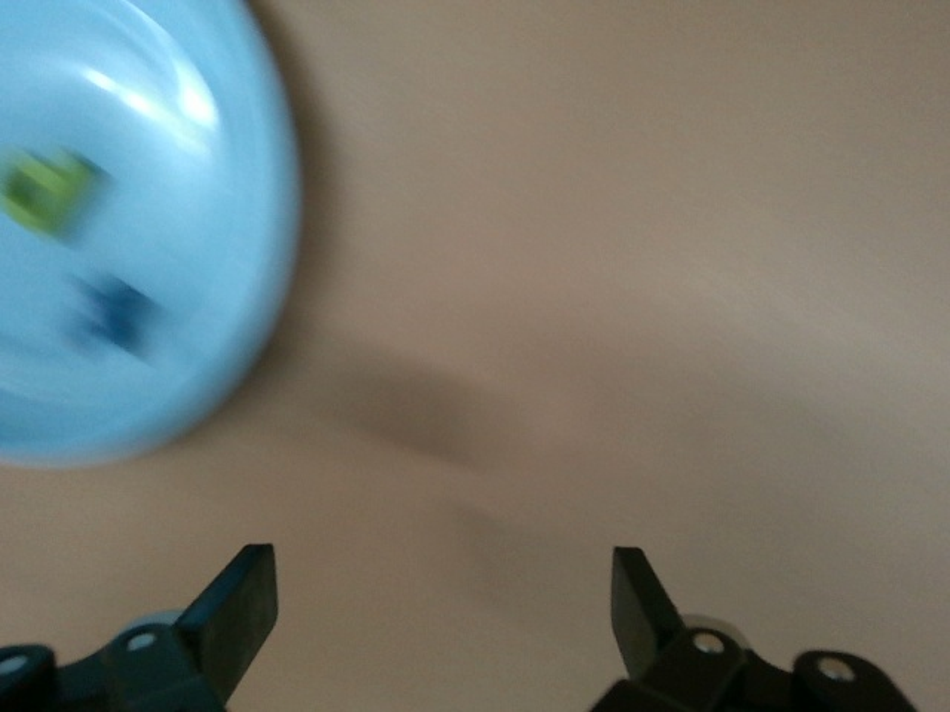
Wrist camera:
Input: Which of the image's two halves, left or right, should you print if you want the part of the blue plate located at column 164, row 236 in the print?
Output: left
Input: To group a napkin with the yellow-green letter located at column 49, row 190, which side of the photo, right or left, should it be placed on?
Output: left
